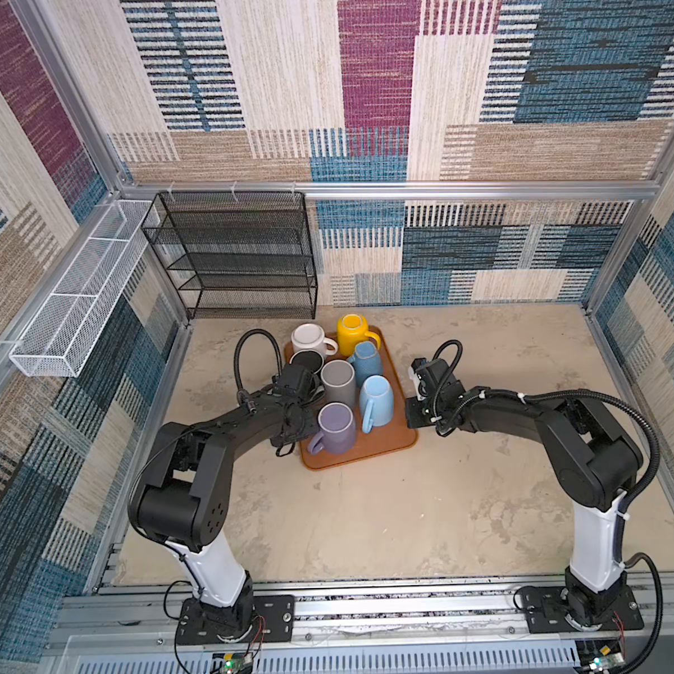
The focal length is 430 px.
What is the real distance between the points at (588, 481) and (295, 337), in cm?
73.3
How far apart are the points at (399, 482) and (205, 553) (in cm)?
47.8
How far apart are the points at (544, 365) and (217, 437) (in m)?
0.876
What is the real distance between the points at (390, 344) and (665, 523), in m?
0.716
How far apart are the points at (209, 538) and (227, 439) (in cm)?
11.5
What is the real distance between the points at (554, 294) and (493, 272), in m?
0.211
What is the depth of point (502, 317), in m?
1.213
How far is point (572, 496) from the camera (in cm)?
55.8
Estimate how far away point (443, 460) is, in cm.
94.0
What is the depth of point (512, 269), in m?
1.191
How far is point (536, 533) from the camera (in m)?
0.843
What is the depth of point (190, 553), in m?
0.519
